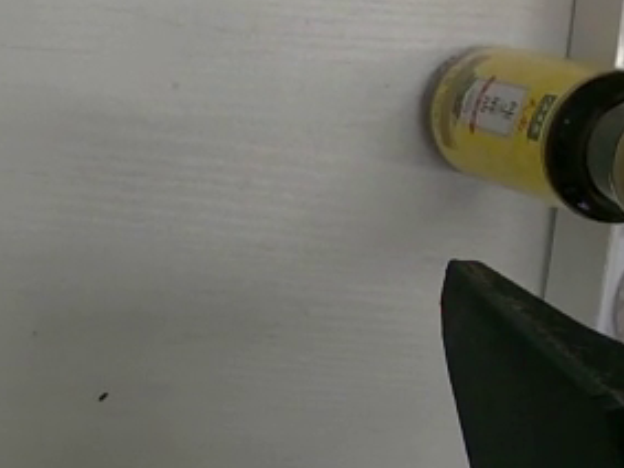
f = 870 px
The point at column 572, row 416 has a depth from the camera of 97 mm.
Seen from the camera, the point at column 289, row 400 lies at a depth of 328 mm.
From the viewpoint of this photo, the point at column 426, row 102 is 309 mm away.
